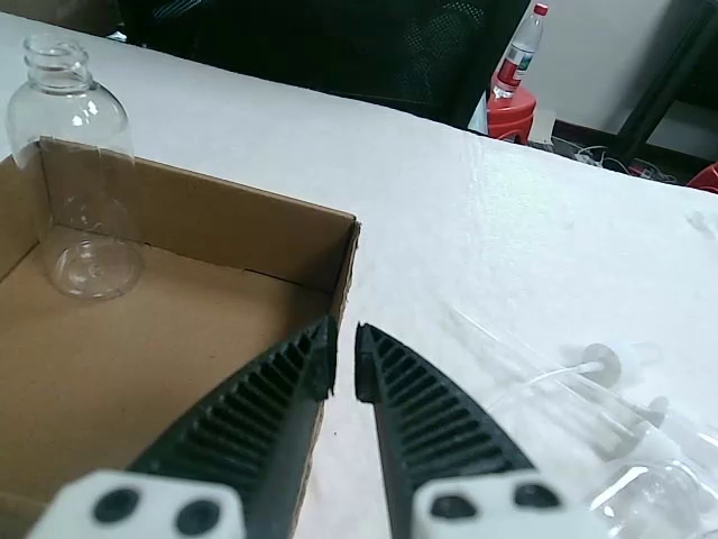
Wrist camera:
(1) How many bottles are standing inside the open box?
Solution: There is one bottle standing inside the open box.
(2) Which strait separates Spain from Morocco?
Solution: The Strait of Gibraltar separates Spain from Morocco.
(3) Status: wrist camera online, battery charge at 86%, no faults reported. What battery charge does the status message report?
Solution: The status message reports a battery charge of 86%.
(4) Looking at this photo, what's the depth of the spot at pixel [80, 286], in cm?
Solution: about 23.5 centimetres
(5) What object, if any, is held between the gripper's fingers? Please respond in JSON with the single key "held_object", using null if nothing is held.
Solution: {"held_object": null}
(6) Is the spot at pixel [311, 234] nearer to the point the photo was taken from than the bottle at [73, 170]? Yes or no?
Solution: no
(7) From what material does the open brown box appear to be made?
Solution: The open brown box appears to be made of cardboard.
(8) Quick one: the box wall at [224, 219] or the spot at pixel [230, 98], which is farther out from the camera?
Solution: the spot at pixel [230, 98]
